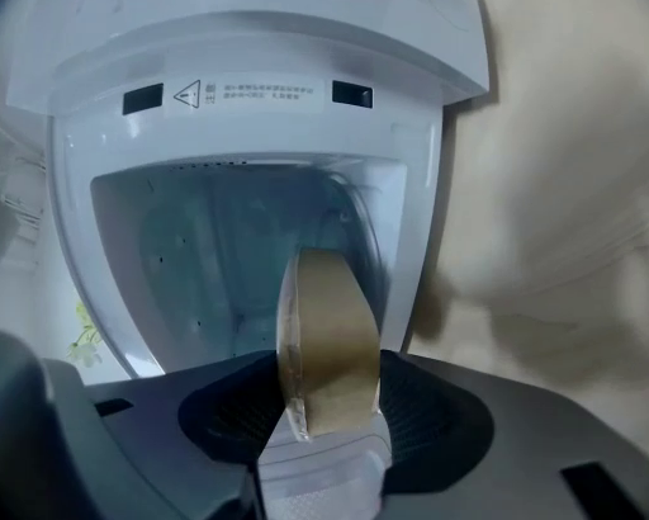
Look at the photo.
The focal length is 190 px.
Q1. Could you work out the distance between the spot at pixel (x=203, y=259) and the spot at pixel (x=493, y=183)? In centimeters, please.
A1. About 35.1 centimeters.

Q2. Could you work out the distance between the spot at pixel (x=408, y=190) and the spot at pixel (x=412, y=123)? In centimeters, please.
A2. About 4.3 centimeters.

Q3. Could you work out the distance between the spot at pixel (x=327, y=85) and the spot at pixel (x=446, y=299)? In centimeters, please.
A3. About 17.1 centimeters.

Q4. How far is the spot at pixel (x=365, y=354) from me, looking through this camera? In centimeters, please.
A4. About 8.7 centimeters.

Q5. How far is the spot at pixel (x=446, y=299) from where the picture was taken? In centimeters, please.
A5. About 14.2 centimeters.

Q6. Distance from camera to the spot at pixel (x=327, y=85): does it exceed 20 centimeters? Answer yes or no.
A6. No.

